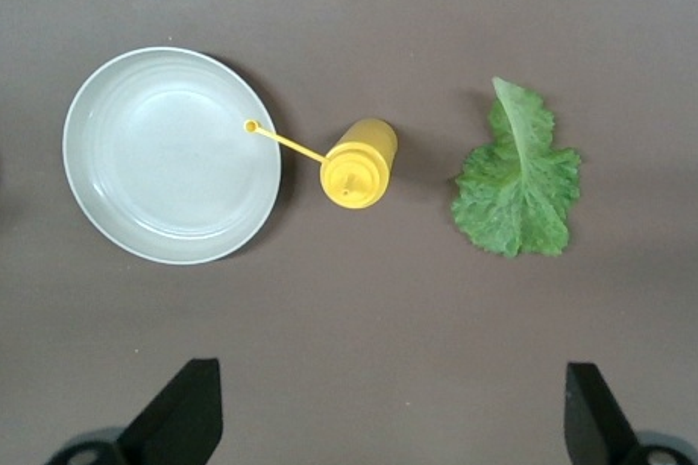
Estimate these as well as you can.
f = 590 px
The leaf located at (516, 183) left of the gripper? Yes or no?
No
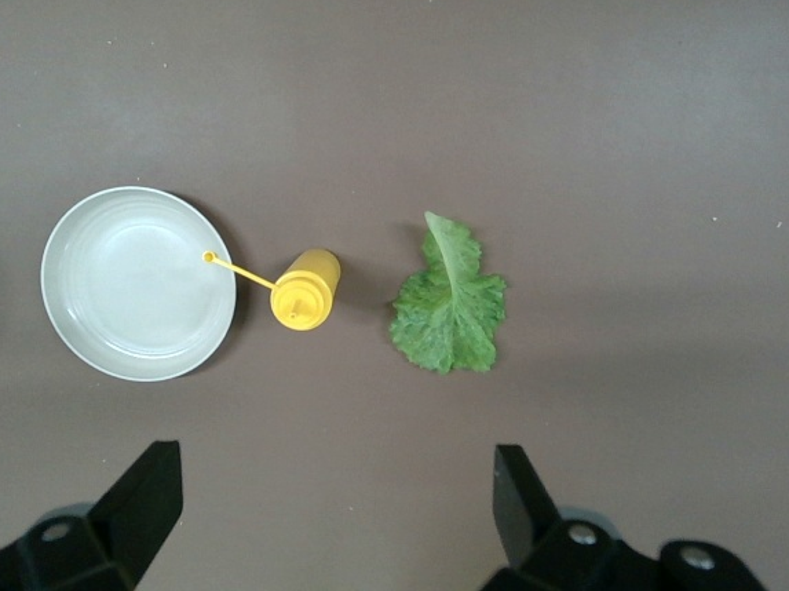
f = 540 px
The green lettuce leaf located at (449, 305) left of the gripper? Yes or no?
No
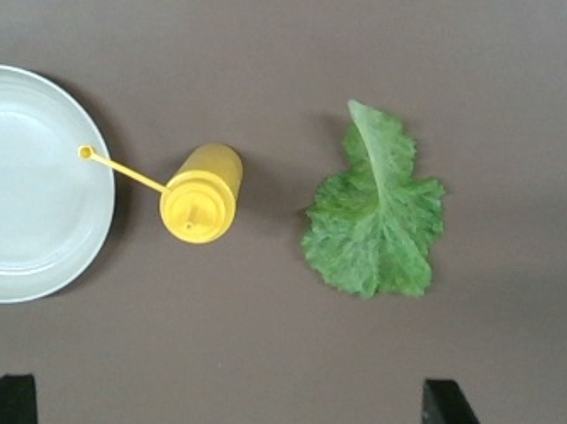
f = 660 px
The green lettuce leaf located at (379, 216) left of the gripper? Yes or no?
No
